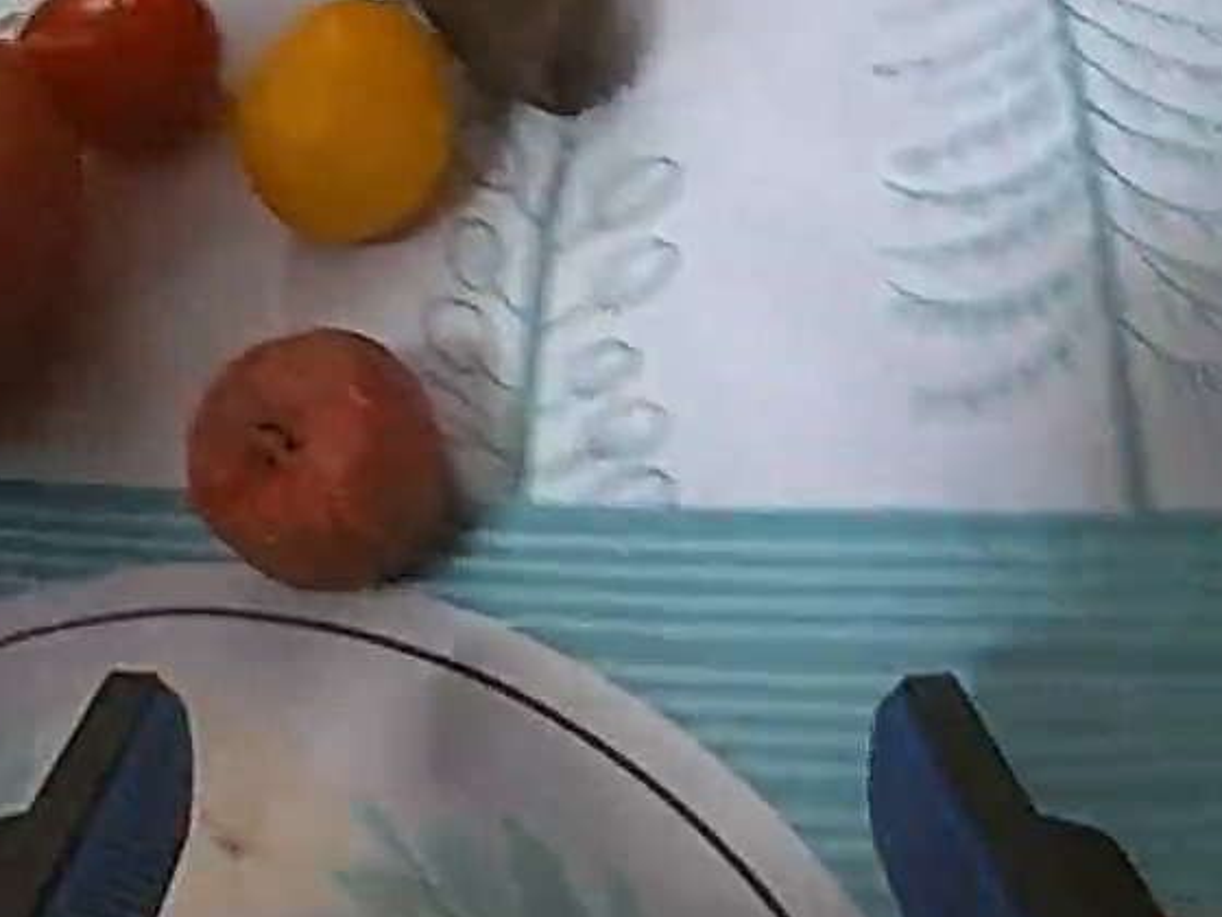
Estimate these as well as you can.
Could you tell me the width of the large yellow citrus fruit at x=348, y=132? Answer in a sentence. The large yellow citrus fruit at x=348, y=132 is approximately 1.2 in in width.
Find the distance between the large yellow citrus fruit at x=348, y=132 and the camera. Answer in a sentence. From the lens, the large yellow citrus fruit at x=348, y=132 is about 7.1 in away.
